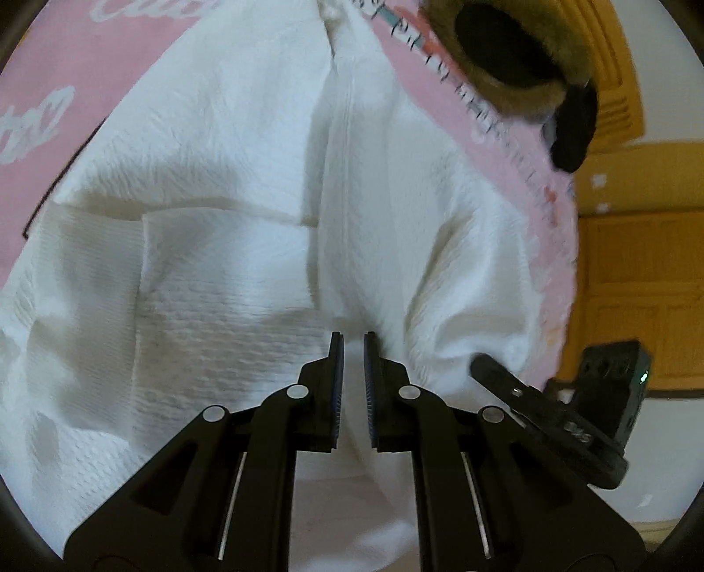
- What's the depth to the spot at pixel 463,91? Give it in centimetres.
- 28.7 centimetres
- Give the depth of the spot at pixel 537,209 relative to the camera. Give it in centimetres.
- 40.6 centimetres
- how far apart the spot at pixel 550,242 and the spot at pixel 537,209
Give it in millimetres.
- 100 millimetres
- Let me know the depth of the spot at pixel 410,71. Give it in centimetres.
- 22.4 centimetres
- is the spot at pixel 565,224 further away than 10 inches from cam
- yes
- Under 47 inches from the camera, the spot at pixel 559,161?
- yes
